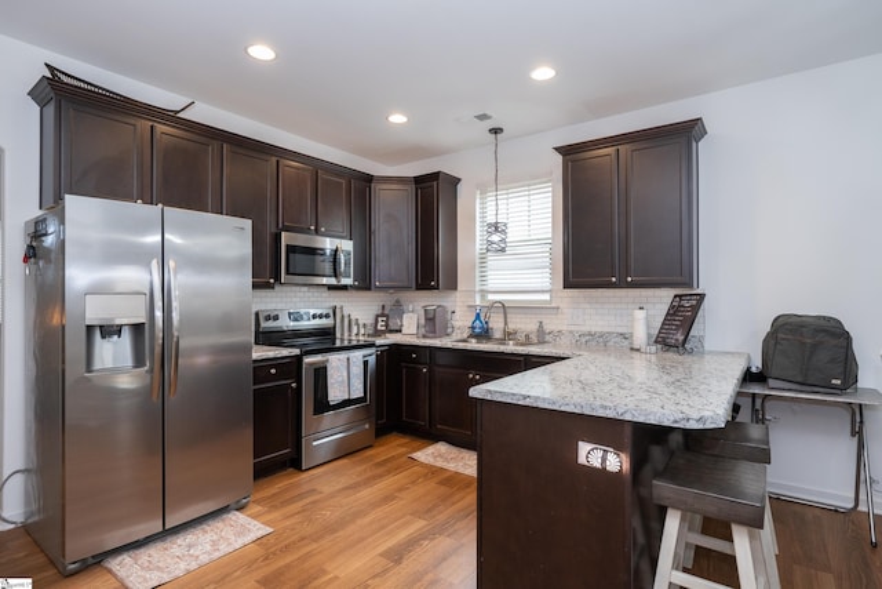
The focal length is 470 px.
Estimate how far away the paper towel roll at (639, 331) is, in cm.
342.6
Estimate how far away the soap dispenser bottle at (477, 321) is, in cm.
441.4
